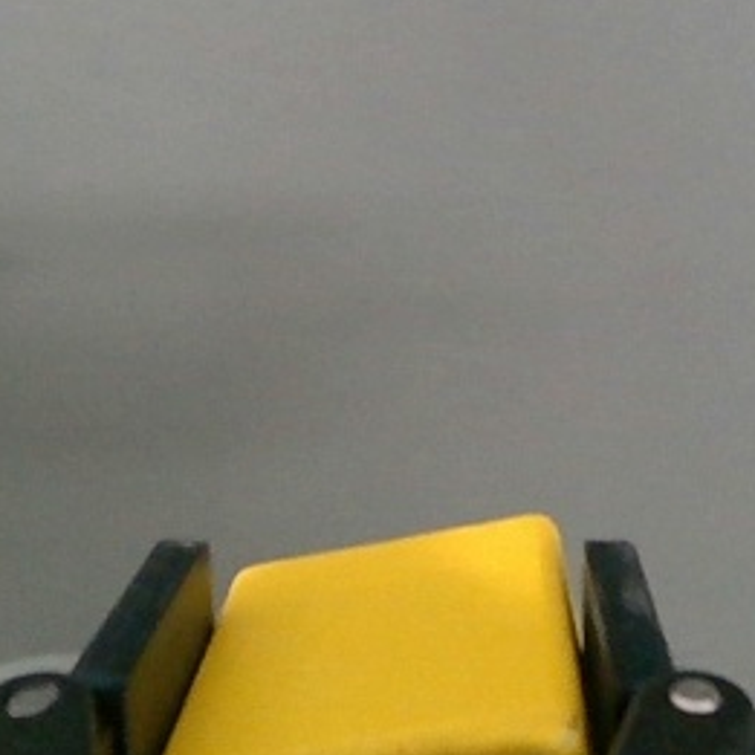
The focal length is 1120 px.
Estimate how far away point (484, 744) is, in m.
0.125
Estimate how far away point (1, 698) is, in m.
0.114
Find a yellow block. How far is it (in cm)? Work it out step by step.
Location: (374, 750)
Endpoints: (167, 752), (581, 706)
Size in the image = √((581 − 167)² + (752 − 706)²) = 417 px
Real size ≈ 4.9 cm
Distance from the camera = focal length × real size / size in the image = 1120 × 4.9 / 417 = 13.2 cm
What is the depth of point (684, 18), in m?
0.563
